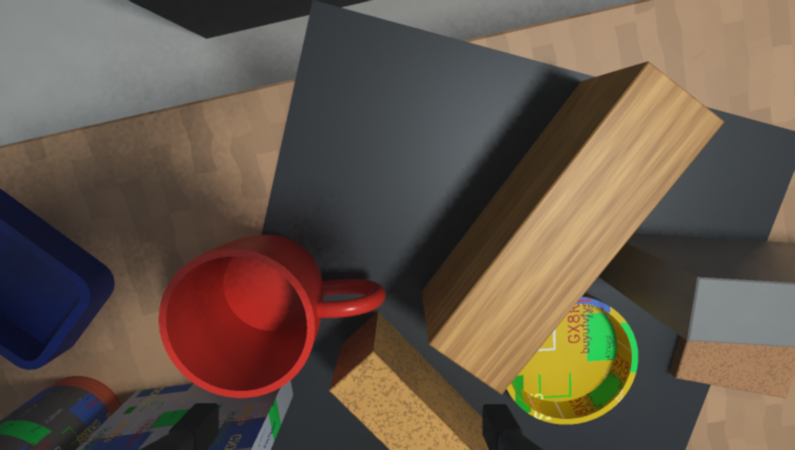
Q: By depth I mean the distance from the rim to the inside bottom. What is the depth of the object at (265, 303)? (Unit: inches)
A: 3.0
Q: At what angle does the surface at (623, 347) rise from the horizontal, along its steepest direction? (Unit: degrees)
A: 86
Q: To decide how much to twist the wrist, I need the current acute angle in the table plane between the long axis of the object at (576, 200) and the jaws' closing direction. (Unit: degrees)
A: 55
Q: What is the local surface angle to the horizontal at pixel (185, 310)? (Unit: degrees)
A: 87
